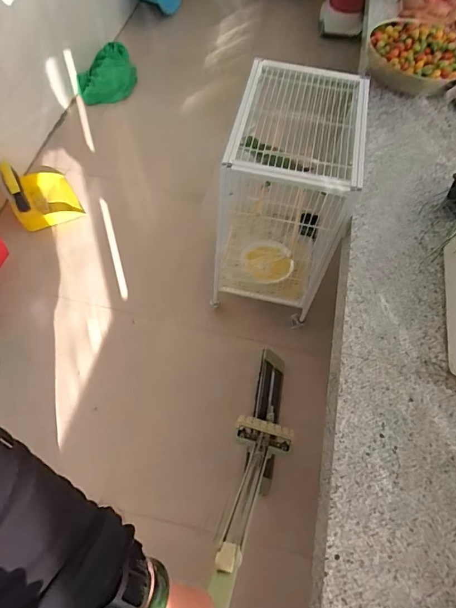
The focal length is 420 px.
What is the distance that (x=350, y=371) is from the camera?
790 mm

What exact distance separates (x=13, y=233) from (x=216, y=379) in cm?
96.4

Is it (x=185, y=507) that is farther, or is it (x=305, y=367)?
(x=305, y=367)

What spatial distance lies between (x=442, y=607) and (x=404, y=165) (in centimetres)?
96.3

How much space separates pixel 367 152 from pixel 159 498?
45.12 inches

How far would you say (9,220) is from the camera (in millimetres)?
1604

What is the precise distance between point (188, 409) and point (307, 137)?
93.0cm

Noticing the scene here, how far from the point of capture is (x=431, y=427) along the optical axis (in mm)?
744

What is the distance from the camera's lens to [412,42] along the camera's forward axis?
127.5 centimetres

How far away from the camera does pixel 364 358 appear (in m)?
0.805

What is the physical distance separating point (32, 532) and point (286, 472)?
47.57 inches

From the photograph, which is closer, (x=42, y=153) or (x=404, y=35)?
(x=404, y=35)

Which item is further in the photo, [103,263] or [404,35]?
[103,263]

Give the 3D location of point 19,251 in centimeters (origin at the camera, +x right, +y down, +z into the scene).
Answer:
(-81.3, -20.4, 164.2)

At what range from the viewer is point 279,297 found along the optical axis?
1.406 meters

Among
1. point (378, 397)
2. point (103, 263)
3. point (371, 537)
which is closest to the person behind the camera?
point (371, 537)

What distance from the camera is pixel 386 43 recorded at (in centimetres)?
127.2

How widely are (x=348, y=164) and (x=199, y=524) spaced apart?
1.038 meters

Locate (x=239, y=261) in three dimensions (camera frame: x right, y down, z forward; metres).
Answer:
(0.039, -0.139, 1.372)

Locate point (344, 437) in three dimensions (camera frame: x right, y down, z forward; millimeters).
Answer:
(201, 229, 724)

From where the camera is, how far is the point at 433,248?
3.154 ft

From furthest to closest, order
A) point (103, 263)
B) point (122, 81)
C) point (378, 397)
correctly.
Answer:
point (122, 81) > point (103, 263) > point (378, 397)

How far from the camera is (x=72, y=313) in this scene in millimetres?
1491
